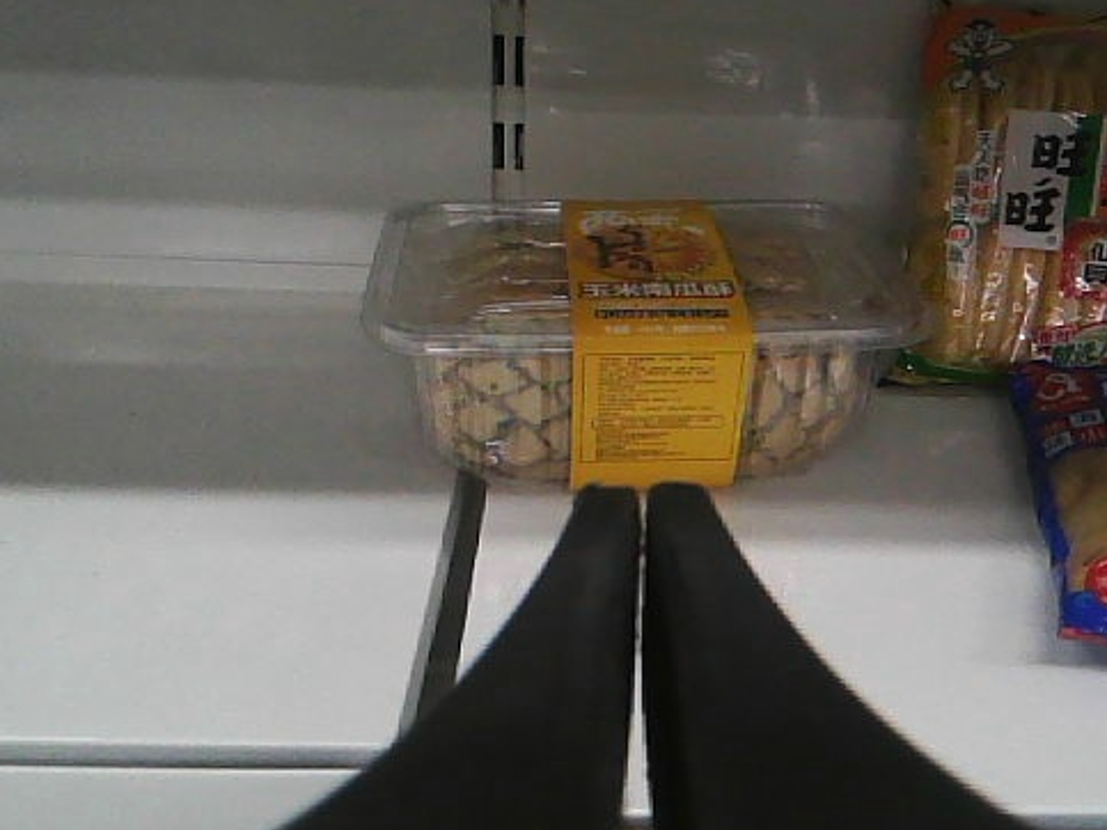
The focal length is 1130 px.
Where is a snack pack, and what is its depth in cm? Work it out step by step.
Pixel: (1021, 262)
Endpoints: (1024, 361), (1056, 16)
Apparent size = sqrt((1056 - 1024)^2 + (361 - 16)^2) = 346 px
Real size ≈ 17.7 cm
Depth = focal length * real size / apparent size = 1130 * 17.7 / 346 = 57.8 cm
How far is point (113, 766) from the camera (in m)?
0.367
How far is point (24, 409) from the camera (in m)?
0.550
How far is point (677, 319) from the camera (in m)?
0.454
